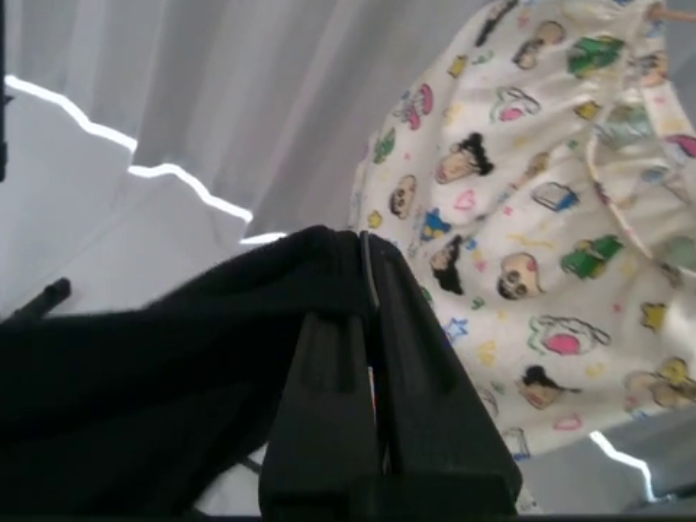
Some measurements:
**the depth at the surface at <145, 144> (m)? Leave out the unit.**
1.389

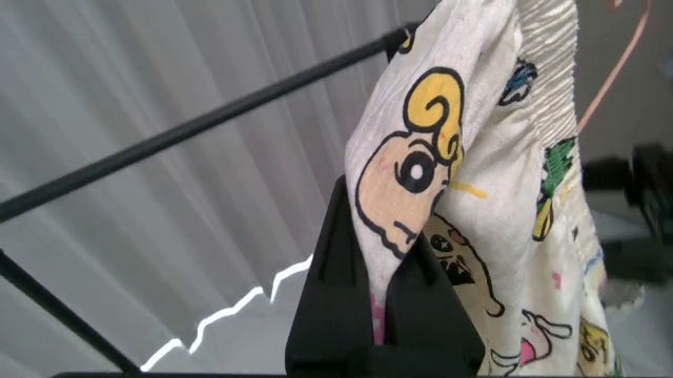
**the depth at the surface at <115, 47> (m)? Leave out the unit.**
1.004

